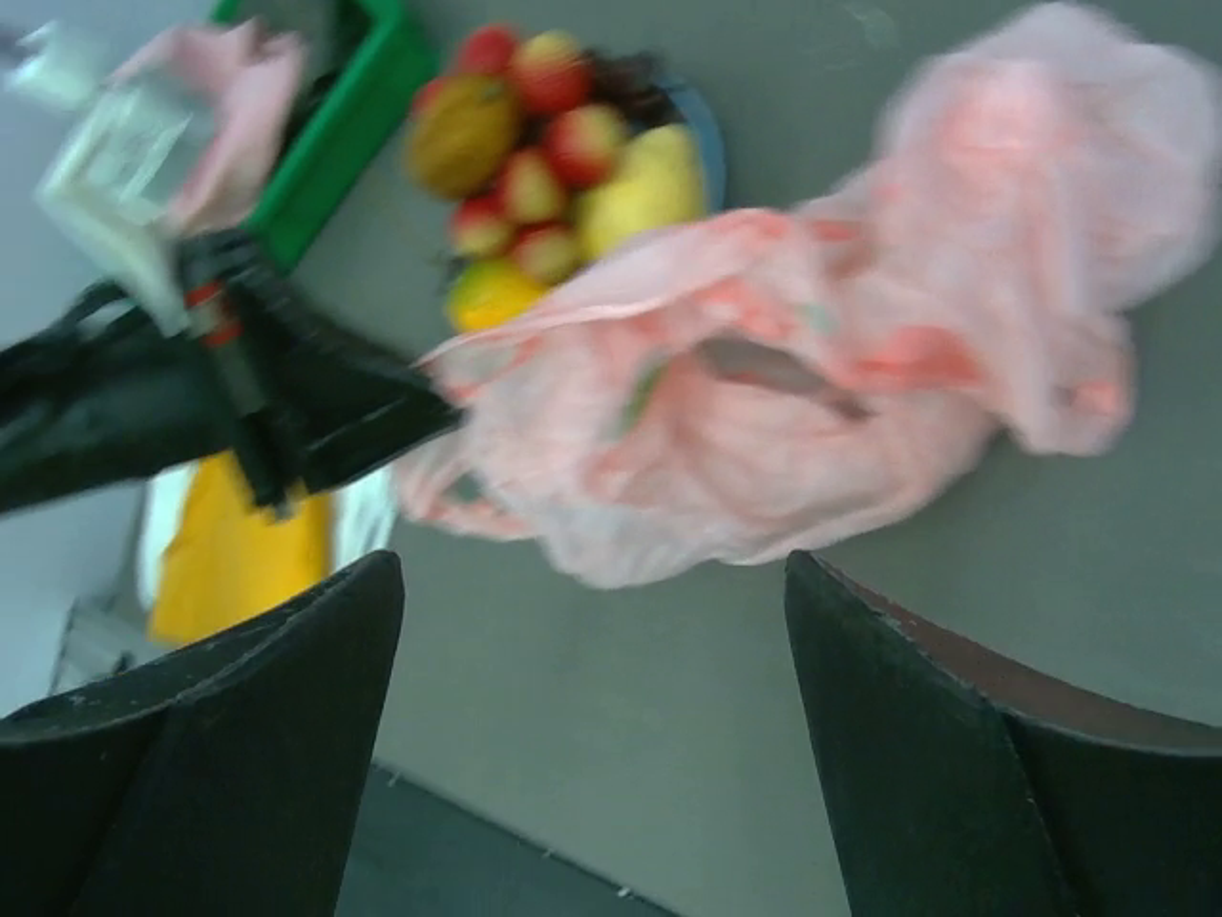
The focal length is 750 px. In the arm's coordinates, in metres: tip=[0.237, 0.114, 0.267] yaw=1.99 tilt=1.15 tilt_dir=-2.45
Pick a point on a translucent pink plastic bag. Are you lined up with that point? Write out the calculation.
Translucent pink plastic bag: pixel (757, 386)
Spot straight below the gripper: (867, 597)
Gap right in the picture: about -0.027 m
Gap up in the picture: about 0.092 m
Picture right, in the arm's axes = (cos(yaw), sin(yaw)) = (cos(1.99), sin(1.99)) = (-0.407, 0.913)
Picture up, in the arm's axes = (-sin(yaw), cos(yaw)) = (-0.913, -0.407)
Move = gap right * picture right + gap up * picture up = -0.027 * (-0.407, 0.913) + 0.092 * (-0.913, -0.407) = (-0.073, -0.062) m
New position = tip + move = (0.237, 0.114) + (-0.073, -0.062) = (0.164, 0.052) m
Distance to move = sqrt((-0.073)^2 + (-0.062)^2) = 0.096 m
Lined up (within 0.02 m)? 0.096 >= 0.02, so no
